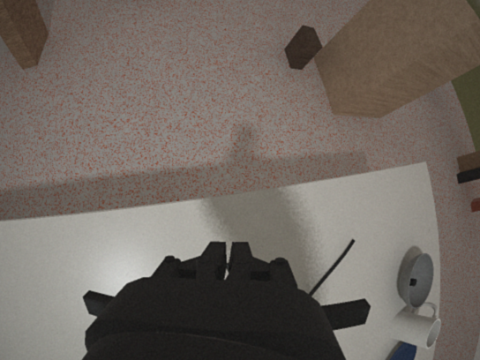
Q: Checking: how far is the spot at (71, 330) from my camera right now? Say it as you would aloud.
A: nineteen centimetres
Q: Checking: how far is the spot at (322, 266) from my camera right now? Say it as you would aloud.
A: thirty-three centimetres
Q: Checking: how far is the spot at (93, 220) from my camera right now? Say it as you would aloud.
A: twenty-four centimetres
Q: Relative to my fingertips, how far to the side is the spot at (71, 330)? Say it as you would aloud.
A: twenty-three centimetres left
Q: Is the spot at (93, 220) sitting left or right of the fingertips?
A: left
Q: From the wrist cam's point of view, where is the spot at (322, 266) relative to the gripper's aim, horizontally and vertically? Say it as you would aloud.
A: thirteen centimetres right; thirteen centimetres down
